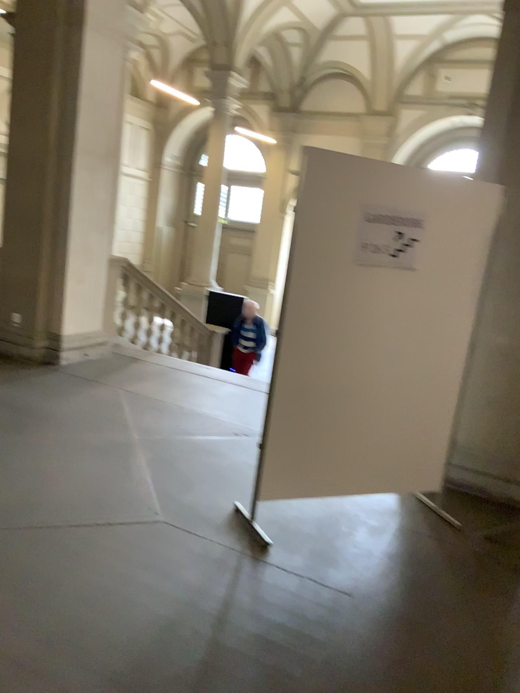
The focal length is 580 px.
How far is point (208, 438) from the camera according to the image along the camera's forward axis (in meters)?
4.25

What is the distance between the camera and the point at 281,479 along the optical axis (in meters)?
3.06

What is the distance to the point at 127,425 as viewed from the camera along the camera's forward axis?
428 cm

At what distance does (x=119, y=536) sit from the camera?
2777 millimetres

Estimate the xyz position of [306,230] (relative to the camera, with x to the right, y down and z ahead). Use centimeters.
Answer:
(22, -55, 280)

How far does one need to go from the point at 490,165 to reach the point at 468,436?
1.81m

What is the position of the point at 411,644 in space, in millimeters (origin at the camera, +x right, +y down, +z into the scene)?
(597, 1189, 2293)

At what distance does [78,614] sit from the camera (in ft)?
7.24

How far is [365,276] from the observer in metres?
2.96

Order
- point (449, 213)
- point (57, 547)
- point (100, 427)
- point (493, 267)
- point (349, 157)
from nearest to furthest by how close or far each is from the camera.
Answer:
point (57, 547), point (349, 157), point (449, 213), point (493, 267), point (100, 427)

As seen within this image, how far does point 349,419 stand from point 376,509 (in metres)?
0.67

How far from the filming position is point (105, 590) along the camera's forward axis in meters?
2.37

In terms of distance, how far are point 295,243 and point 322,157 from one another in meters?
0.43

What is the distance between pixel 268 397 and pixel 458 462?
5.73ft

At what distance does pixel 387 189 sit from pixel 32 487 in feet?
8.02

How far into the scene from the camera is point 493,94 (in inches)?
151

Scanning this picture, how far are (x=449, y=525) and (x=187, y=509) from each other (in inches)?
60.1

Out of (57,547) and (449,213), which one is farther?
(449,213)

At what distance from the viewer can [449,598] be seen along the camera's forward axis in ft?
8.68

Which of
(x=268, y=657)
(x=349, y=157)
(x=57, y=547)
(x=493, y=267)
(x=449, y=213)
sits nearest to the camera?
(x=268, y=657)

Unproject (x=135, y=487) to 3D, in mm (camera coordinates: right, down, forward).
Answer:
(-718, 816, 3303)

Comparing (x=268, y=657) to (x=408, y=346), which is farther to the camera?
(x=408, y=346)

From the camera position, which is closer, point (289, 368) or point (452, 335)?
point (289, 368)
